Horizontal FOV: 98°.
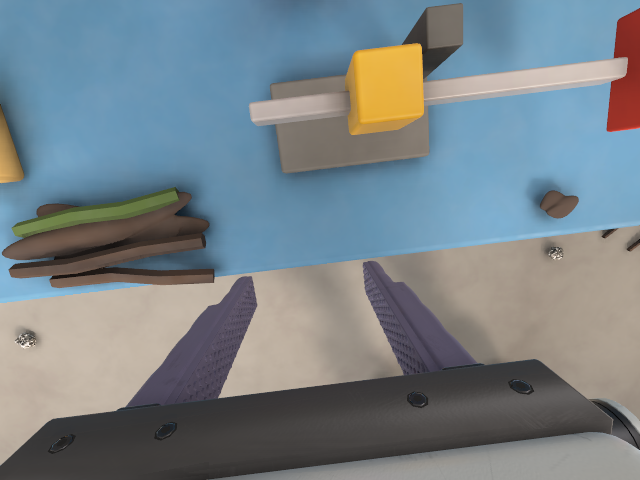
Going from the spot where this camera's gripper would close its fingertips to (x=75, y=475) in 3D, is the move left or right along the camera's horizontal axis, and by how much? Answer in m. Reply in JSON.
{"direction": "left", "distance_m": 0.042}

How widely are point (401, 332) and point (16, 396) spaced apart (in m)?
1.352

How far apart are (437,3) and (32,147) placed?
0.516 meters

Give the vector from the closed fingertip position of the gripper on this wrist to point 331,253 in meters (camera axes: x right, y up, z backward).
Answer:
(0.024, 0.014, -0.178)

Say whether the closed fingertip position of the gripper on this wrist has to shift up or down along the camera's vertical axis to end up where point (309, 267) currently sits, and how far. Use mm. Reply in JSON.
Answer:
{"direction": "down", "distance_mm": 49}

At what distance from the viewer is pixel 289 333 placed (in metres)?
0.871

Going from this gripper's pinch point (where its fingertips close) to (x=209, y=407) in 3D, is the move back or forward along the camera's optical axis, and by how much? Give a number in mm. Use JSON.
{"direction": "back", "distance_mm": 136}

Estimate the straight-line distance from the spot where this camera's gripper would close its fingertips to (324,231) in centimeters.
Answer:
17.7

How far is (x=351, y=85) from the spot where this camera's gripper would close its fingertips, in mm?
158

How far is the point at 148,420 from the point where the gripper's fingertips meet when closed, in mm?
142

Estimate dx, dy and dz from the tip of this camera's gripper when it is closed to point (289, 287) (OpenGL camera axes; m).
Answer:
(-0.084, -0.110, -0.633)

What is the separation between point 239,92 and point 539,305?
102.5 centimetres

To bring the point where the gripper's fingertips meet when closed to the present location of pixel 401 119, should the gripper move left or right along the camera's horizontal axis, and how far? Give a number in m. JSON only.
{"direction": "right", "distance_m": 0.069}

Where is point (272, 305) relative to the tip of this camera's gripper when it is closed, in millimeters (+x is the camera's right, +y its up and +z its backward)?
(-137, -167, -644)

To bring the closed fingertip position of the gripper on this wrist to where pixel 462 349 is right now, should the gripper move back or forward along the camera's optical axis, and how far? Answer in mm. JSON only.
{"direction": "back", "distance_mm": 110}

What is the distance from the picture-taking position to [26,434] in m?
0.925

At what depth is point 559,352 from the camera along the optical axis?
912 millimetres

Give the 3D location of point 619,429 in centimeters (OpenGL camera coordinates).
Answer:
(51.7, -32.7, -48.2)

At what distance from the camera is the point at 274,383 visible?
90.8 cm

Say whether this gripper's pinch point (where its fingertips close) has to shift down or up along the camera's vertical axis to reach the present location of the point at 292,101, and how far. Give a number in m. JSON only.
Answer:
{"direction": "up", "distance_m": 0.148}
